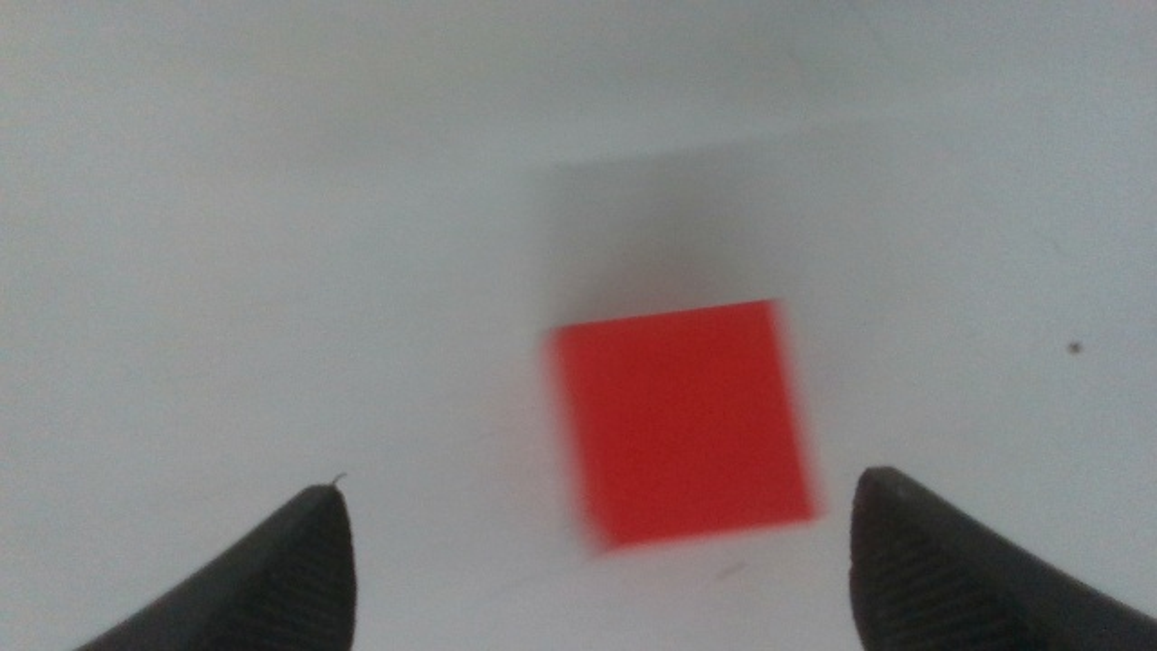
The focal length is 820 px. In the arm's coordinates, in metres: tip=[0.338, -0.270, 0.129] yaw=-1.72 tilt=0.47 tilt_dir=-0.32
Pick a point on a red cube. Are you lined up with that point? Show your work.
Red cube: pixel (682, 420)
Where the gripper would land: (579, 480)
Offset right in the image ~ 0.023 m
Offset up in the image ~ 0.013 m
Image right, in the arm's axes = (cos(yaw), sin(yaw)) = (cos(-1.72), sin(-1.72)) = (-0.149, -0.989)
Image up, in the arm's axes = (-sin(yaw), cos(yaw)) = (0.989, -0.149)
Move = offset right * image right + offset up * image up = 0.023 * (-0.149, -0.989) + 0.013 * (0.989, -0.149) = (0.009, -0.025) m
Goal = tip + move = (0.338, -0.270) + (0.009, -0.025) = (0.347, -0.295) m
Distance to move = sqrt(0.009**2 + (-0.025)**2) = 0.027 m
Lined up (within 0.02 m)? 0.027 >= 0.02, so no
